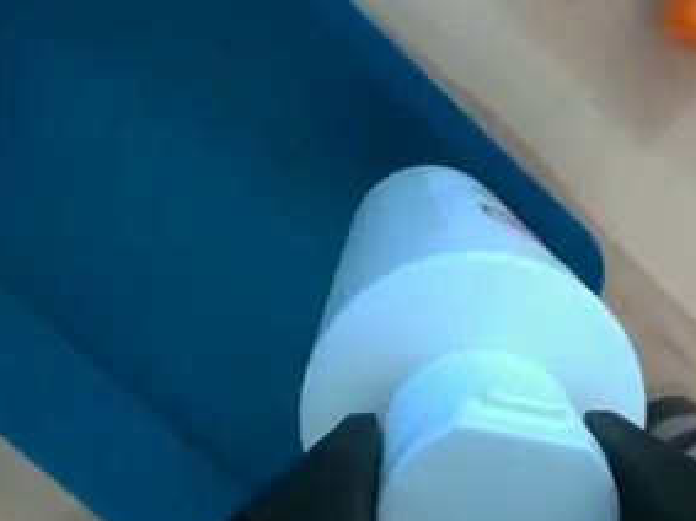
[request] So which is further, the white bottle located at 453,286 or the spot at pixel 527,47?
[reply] The more distant is the spot at pixel 527,47.
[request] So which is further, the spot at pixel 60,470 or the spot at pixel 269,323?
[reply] The more distant is the spot at pixel 269,323.
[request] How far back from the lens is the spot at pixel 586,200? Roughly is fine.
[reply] Depth: 0.31 meters.
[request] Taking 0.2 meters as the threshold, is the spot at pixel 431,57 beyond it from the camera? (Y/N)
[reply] Y
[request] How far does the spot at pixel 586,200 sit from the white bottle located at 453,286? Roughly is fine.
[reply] About 0.22 meters apart.
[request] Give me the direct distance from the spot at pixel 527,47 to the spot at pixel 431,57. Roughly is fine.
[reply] Approximately 0.04 meters.
